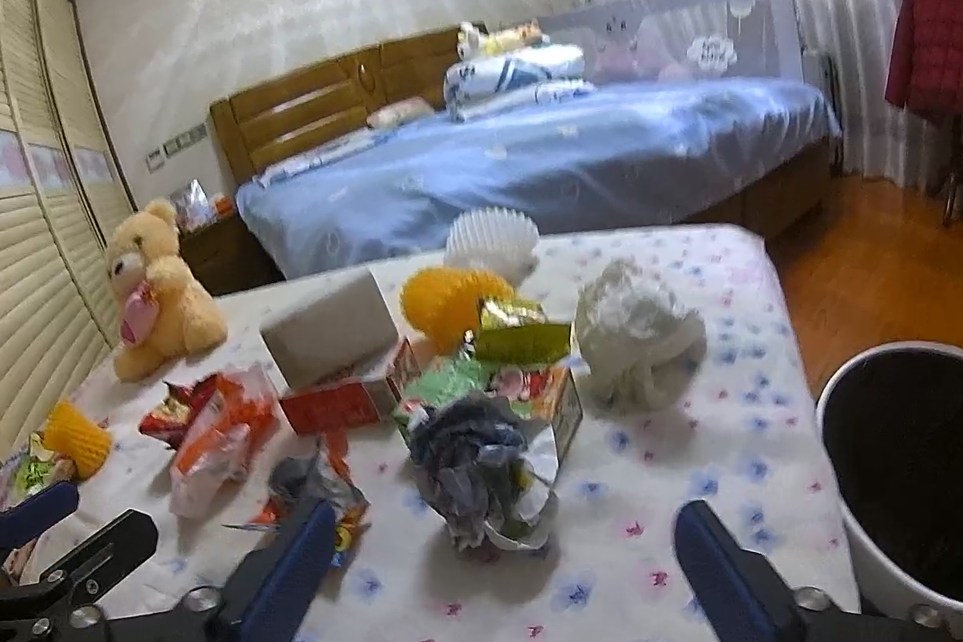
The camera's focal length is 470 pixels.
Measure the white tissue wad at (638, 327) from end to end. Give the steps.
Physical span ≈ 7.7 cm
Endpoints: (630, 261), (650, 410)
Span in the image = √((650 - 630)² + (410 - 261)²) = 150 px
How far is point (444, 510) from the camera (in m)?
0.187
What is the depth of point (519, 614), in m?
0.163
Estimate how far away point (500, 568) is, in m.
0.182
